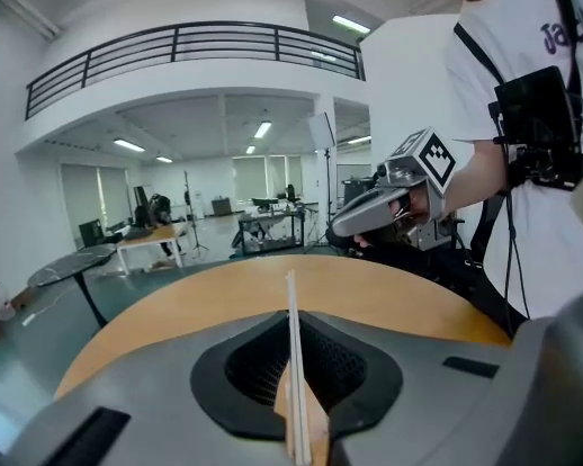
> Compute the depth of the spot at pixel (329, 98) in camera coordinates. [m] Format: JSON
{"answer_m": 2.02}
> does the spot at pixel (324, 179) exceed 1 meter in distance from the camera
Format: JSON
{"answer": true}
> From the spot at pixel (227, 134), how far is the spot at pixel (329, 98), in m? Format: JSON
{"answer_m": 2.94}
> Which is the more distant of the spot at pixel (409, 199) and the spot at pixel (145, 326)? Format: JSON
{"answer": "spot at pixel (145, 326)"}
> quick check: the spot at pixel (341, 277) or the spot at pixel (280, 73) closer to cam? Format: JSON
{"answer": "spot at pixel (341, 277)"}
